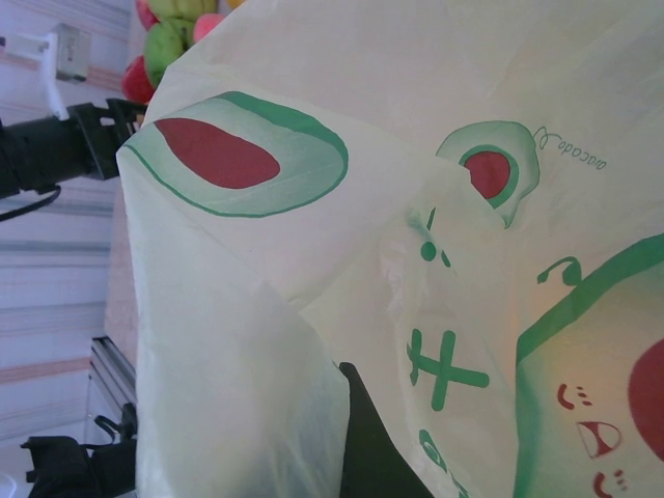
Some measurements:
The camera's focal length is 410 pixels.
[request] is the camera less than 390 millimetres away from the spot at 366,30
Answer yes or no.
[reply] Yes
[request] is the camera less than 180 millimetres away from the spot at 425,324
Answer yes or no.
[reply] No
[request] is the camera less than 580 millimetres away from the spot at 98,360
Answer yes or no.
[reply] No
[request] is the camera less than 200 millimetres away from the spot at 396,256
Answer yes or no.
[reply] No
